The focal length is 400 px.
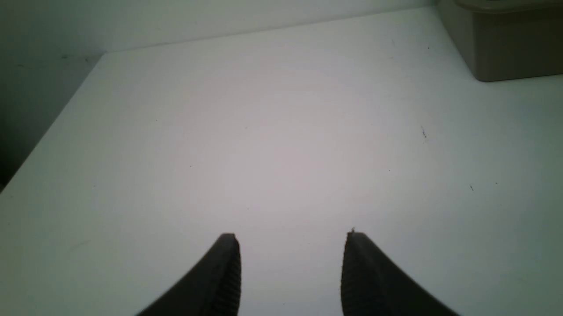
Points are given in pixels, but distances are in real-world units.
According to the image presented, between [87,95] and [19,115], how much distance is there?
23.9 cm

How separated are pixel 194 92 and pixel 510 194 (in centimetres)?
33.1

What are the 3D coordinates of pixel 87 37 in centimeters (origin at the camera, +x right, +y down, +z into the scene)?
(-27.4, -17.6, 55.9)

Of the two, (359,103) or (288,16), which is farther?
(288,16)

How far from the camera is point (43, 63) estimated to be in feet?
1.913

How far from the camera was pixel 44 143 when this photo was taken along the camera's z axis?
0.428m

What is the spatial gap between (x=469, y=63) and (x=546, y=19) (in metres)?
0.080

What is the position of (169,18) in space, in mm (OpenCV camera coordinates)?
(-153, -197, 540)

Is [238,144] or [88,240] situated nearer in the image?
[88,240]

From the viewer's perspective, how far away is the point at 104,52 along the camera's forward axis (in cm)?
57.5

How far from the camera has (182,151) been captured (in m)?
0.380

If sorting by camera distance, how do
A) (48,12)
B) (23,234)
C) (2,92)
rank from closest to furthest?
(23,234) < (48,12) < (2,92)

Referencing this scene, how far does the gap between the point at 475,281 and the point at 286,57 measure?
1.092 feet

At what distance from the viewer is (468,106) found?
0.365m

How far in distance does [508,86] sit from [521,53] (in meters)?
0.033

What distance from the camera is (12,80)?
0.600 m

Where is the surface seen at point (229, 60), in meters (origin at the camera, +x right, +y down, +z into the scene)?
(-0.067, -0.129, 0.500)

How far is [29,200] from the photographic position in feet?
1.188

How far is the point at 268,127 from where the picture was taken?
0.387m

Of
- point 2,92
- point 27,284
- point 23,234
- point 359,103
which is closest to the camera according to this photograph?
point 27,284

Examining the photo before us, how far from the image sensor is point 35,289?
0.287m

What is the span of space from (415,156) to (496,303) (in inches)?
5.15

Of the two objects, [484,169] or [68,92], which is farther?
[68,92]
